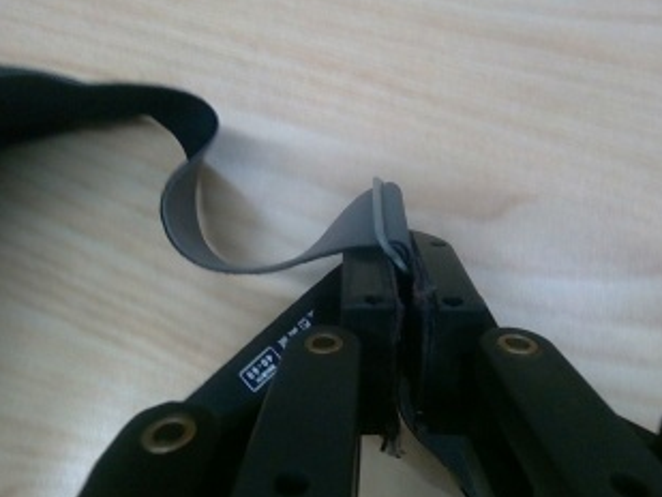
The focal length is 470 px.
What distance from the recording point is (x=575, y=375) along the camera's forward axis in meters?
0.063

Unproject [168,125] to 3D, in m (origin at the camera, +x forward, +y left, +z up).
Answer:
(0.157, 0.054, 0.041)

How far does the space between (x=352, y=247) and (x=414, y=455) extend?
53mm

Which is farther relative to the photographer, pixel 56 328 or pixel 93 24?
pixel 93 24

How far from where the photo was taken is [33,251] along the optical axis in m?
0.146

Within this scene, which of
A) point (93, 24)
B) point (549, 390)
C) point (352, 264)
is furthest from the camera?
point (93, 24)

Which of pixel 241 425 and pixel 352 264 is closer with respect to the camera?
pixel 241 425

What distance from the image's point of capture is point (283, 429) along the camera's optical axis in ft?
0.181

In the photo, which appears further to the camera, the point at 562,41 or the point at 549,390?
the point at 562,41

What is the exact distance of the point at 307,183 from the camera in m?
0.150

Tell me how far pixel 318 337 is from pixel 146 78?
138mm

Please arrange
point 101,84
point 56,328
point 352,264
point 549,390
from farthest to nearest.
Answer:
1. point 101,84
2. point 56,328
3. point 352,264
4. point 549,390

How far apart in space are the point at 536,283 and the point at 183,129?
12.2 cm

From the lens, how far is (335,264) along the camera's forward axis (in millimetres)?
126

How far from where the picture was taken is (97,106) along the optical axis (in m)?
0.160

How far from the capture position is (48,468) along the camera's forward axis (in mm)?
123

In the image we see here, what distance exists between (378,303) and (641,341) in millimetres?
92

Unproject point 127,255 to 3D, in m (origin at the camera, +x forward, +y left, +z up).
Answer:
(0.144, 0.062, -0.002)

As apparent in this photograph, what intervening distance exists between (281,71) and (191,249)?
7.3cm

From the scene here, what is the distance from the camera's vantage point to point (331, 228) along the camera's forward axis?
13.8 cm

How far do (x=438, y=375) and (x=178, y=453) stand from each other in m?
0.043

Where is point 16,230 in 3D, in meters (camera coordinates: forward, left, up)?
(0.149, 0.099, 0.006)

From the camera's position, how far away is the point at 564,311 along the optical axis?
131mm
